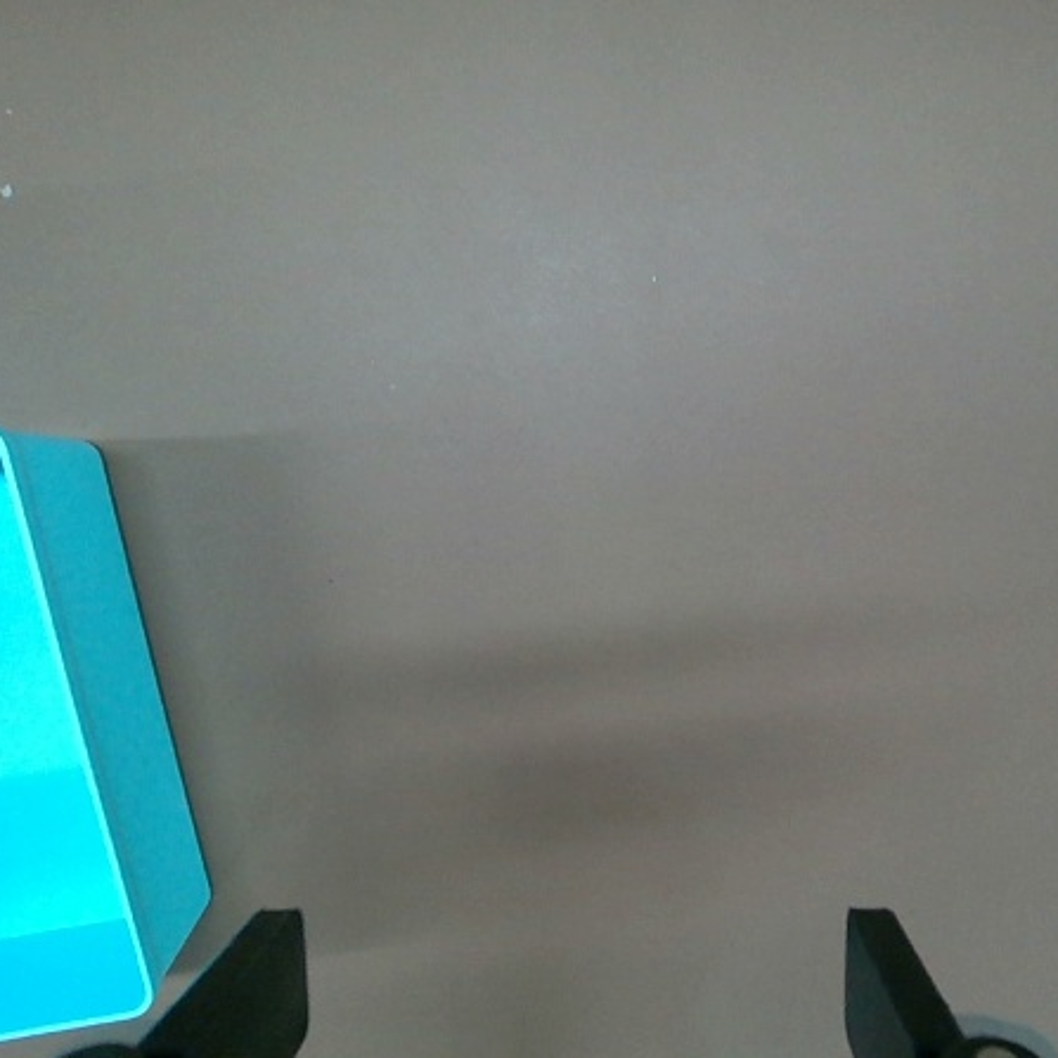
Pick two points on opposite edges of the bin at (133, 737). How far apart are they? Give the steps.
Real span ~ 33.6 cm
Edge pixels: (42, 436), (42, 1033)
Apparent span = 1033 - 436 = 597 px
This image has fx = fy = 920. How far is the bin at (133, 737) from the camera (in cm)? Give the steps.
Distance from the camera = focal length * real span / apparent span = 920 * 33.6 / 597 = 51.8 cm
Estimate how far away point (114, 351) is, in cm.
53.4
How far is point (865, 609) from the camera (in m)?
0.580
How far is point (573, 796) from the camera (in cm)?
59.5
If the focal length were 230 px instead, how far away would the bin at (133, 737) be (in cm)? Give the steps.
Distance from the camera = focal length * real span / apparent span = 230 * 33.6 / 597 = 12.9 cm
